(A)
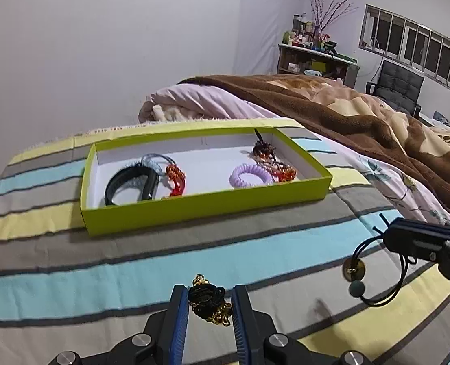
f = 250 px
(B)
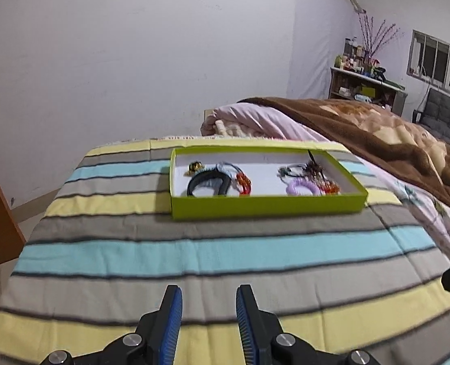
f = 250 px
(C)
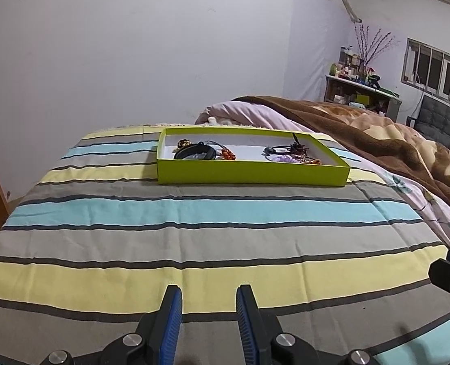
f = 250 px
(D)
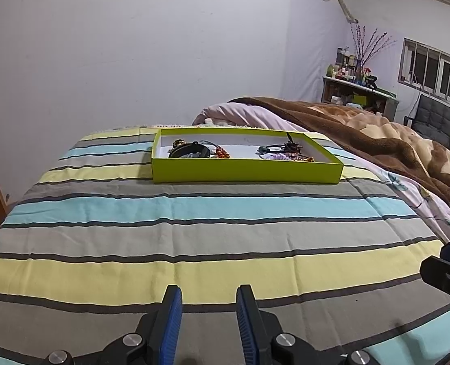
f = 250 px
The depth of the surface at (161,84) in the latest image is 135.3 centimeters.
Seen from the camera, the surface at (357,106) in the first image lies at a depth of 77.2 centimeters.
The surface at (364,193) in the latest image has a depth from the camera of 34.0 centimeters.
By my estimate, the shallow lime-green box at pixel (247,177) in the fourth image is 33.5 centimeters from the camera.
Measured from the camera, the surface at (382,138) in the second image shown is 75.2 centimeters away.
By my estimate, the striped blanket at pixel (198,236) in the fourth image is 23.1 centimeters from the camera.
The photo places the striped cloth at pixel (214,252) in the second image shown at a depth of 25.6 centimeters.
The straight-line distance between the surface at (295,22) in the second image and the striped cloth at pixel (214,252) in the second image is 207.4 centimeters.
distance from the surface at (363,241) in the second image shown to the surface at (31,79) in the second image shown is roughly 133.2 centimeters
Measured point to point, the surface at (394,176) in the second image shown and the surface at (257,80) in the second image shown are 134.7 centimeters apart.
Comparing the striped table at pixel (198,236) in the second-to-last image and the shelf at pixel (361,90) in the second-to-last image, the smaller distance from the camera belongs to the striped table.
